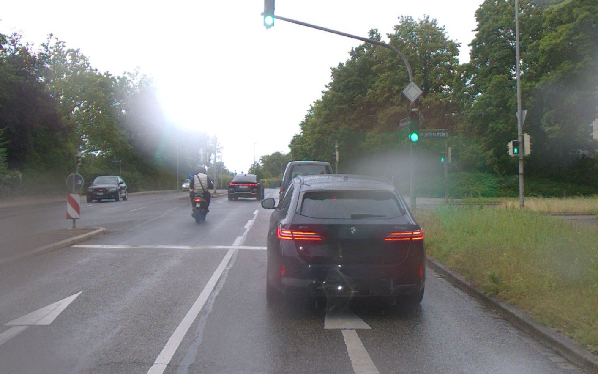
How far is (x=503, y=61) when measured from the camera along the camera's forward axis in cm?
4717

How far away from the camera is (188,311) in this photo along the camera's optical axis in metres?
7.85

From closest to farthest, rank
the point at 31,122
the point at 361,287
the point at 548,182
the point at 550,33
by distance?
the point at 361,287 < the point at 31,122 < the point at 550,33 < the point at 548,182

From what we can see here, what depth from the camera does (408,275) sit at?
726cm

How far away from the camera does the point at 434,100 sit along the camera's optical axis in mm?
54688

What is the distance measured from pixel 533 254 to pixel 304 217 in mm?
3742

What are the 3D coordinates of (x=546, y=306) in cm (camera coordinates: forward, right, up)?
(690, 251, -115)

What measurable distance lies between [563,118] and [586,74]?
8.80 metres

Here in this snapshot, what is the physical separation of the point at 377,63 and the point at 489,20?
57.6 feet

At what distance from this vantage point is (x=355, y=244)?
7199mm

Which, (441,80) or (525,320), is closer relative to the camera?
(525,320)

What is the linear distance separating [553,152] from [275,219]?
44944mm

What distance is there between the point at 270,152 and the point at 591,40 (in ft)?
123

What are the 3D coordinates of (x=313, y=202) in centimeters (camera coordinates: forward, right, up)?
(730, 16, -15)

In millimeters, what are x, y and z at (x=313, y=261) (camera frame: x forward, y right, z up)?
(7199, 158, -741)

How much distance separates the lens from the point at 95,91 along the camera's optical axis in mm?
68519

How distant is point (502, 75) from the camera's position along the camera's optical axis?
45055 mm

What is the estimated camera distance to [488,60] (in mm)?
49060

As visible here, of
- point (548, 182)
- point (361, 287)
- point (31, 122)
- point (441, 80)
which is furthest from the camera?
point (441, 80)

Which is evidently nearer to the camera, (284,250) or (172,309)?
(284,250)

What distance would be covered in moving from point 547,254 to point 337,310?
11.9 feet

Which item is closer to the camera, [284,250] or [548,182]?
[284,250]

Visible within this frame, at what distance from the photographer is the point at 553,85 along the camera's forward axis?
49432 millimetres
